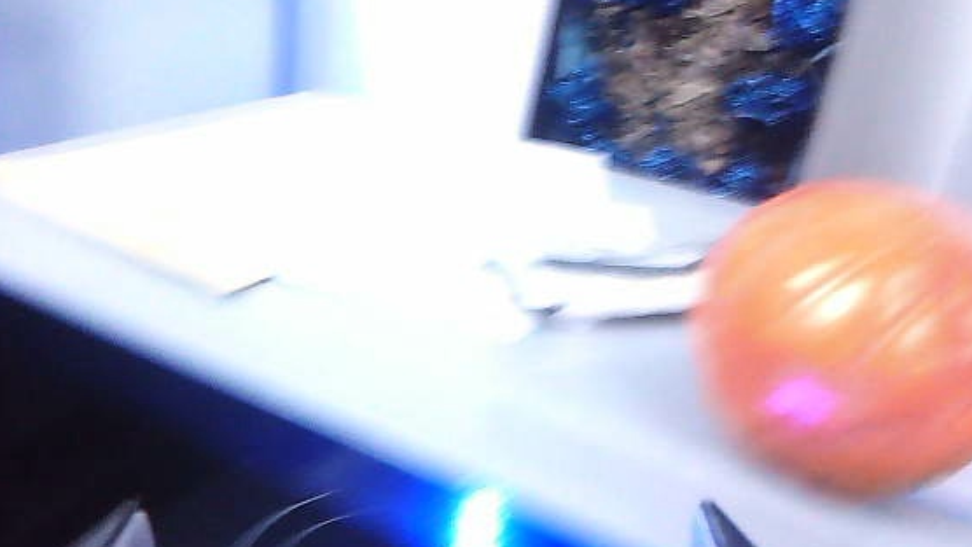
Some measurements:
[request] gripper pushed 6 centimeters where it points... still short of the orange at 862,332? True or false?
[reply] true
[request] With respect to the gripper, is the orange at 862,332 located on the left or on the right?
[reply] right
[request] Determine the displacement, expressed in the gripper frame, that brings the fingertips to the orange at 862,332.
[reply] right by 8.7 centimeters, down by 3.3 centimeters, forward by 7.3 centimeters
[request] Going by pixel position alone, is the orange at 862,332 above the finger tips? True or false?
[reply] true
